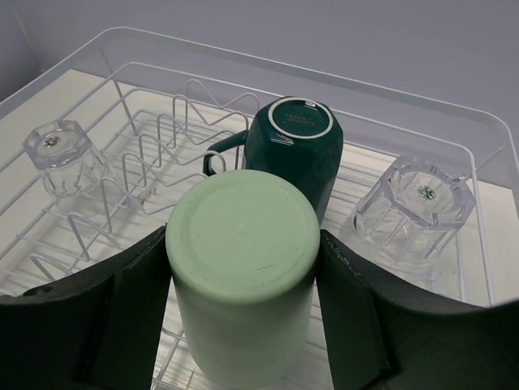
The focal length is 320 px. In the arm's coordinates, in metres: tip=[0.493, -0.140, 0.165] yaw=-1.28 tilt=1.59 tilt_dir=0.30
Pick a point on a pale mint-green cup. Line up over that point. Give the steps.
Pale mint-green cup: at (242, 231)
Going straight down, the gripper lands at: (245, 234)
Gap right in the picture ≈ -0.003 m
Gap up in the picture ≈ -0.016 m
Picture right, in the arm's axes = (cos(yaw), sin(yaw)) = (cos(-1.28), sin(-1.28)) = (0.287, -0.958)
Picture up, in the arm's axes = (-sin(yaw), cos(yaw)) = (0.958, 0.287)
Move = gap right × picture right + gap up × picture up = -0.003 × (0.287, -0.958) + (-0.016) × (0.958, 0.287) = (-0.016, -0.002) m
Target = tip + move = (0.493, -0.140) + (-0.016, -0.002) = (0.477, -0.142) m
Distance to move = √((-0.016)² + (-0.002)²) = 0.016 m
Lined up before the move (within 0.02 m)? 0.016 < 0.02, so yes
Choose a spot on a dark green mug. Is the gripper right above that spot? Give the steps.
Dark green mug: at (293, 141)
Going straight down, the gripper lands at: (245, 234)
Gap right in the picture ≈ 0.029 m
Gap up in the picture ≈ 0.082 m
Picture right, in the arm's axes = (cos(yaw), sin(yaw)) = (cos(-1.28), sin(-1.28)) = (0.287, -0.958)
Picture up, in the arm's axes = (-sin(yaw), cos(yaw)) = (0.958, 0.287)
Move = gap right × picture right + gap up × picture up = 0.029 × (0.287, -0.958) + 0.082 × (0.958, 0.287) = (0.087, -0.004) m
Target = tip + move = (0.493, -0.140) + (0.087, -0.004) = (0.580, -0.144) m
Distance to move = √(0.087² + (-0.004)²) = 0.087 m
Lined up (within 0.02 m)? 0.087 ≥ 0.02, so no
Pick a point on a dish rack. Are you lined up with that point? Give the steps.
Dish rack: at (184, 114)
Going straight down, the gripper lands at: (245, 234)
Gap right in the picture ≈ -0.086 m
Gap up in the picture ≈ 0.284 m
Picture right, in the arm's axes = (cos(yaw), sin(yaw)) = (cos(-1.28), sin(-1.28)) = (0.287, -0.958)
Picture up, in the arm's axes = (-sin(yaw), cos(yaw)) = (0.958, 0.287)
Move = gap right × picture right + gap up × picture up = -0.086 × (0.287, -0.958) + 0.284 × (0.958, 0.287) = (0.247, 0.164) m
Target = tip + move = (0.493, -0.140) + (0.247, 0.164) = (0.740, 0.024) m
Distance to move = √(0.247² + 0.164²) = 0.296 m
Lined up (within 0.02 m)? 0.296 ≥ 0.02, so no
